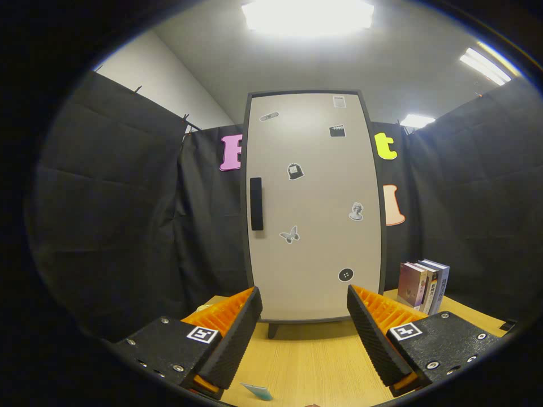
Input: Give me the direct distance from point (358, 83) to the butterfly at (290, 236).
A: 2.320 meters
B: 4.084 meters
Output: A
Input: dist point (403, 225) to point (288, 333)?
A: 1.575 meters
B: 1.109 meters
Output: B
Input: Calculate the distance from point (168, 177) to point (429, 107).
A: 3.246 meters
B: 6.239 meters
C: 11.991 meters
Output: A
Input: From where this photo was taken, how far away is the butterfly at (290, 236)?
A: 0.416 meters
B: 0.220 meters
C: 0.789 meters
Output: A
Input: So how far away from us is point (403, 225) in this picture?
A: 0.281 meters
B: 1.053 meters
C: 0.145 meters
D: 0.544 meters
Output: B
